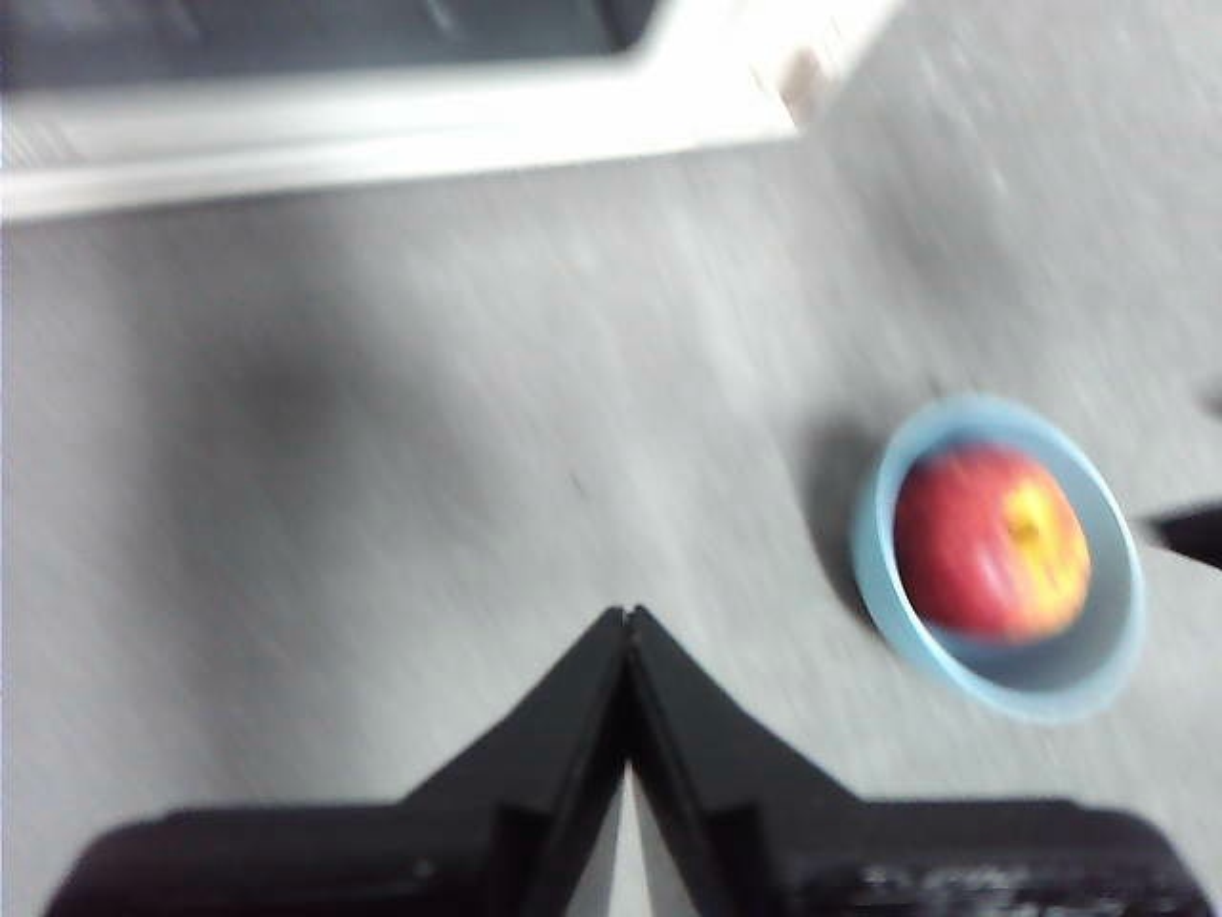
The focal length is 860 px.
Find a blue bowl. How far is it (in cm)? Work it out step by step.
Position in the image: (1100, 663)
Endpoints: (866, 481), (1142, 628)
Size in pixels = √((1142 - 866)² + (628 - 481)²) = 313 px
Physical size ≈ 12.4 cm
Depth = focal length · physical size / size in pixels = 860 · 12.4 / 313 = 34.1 cm
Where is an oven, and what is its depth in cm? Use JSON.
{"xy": [421, 113], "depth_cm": 32.5}
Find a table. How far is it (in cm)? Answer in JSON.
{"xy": [382, 478], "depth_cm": 33.5}
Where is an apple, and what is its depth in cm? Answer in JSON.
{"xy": [988, 539], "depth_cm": 33.8}
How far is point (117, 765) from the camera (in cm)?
28.1
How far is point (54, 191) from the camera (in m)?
0.295
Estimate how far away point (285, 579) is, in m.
0.313
